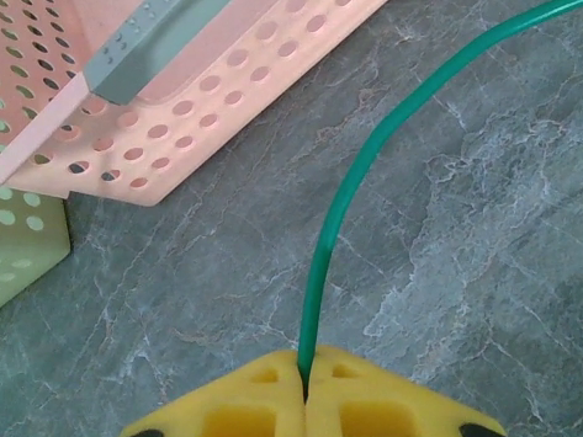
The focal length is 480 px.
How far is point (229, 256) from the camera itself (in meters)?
0.21

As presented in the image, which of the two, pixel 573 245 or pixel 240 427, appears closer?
pixel 240 427

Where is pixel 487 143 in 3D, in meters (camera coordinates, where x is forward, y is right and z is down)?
(0.163, 0.068, -0.026)

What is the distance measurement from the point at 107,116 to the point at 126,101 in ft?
0.07

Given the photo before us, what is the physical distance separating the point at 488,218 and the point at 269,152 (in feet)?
0.32

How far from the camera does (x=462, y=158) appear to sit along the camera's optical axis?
6.55 inches

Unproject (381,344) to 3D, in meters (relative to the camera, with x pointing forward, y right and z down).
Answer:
(0.171, 0.032, 0.044)

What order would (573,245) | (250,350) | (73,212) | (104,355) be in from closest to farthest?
(573,245)
(250,350)
(104,355)
(73,212)

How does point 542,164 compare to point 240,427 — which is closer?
point 240,427

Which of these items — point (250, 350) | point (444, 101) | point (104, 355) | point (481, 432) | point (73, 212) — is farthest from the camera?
point (73, 212)

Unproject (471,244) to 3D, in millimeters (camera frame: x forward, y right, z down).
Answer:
(160, 60, 9)

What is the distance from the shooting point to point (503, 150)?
0.524 ft

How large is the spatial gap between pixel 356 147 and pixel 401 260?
4.8cm

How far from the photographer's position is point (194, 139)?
0.21 m

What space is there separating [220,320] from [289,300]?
35mm

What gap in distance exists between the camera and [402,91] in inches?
7.19

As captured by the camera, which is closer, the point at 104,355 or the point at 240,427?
the point at 240,427

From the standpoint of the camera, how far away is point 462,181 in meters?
0.17

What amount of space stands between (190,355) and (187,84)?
0.12 m

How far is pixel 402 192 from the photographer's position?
0.18 m

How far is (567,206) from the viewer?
147mm

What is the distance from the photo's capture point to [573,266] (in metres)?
0.14

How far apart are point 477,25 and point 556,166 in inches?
2.40
